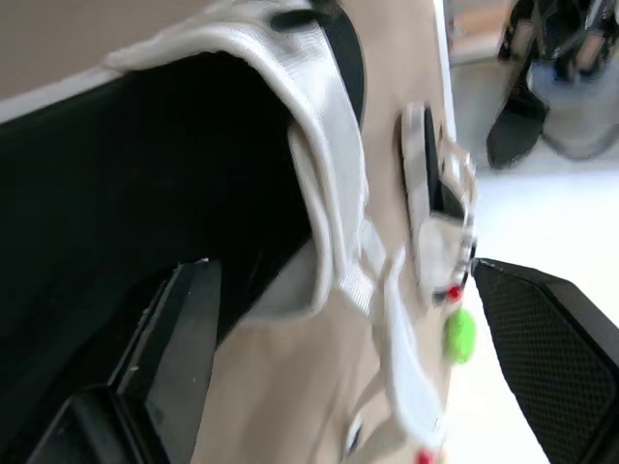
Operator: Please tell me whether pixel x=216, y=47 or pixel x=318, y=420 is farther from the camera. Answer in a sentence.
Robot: The more distant is pixel x=318, y=420.
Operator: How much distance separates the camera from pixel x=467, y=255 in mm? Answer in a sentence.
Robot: The depth is 411mm.
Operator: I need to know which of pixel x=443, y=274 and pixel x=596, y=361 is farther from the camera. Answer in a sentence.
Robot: I think pixel x=443, y=274.
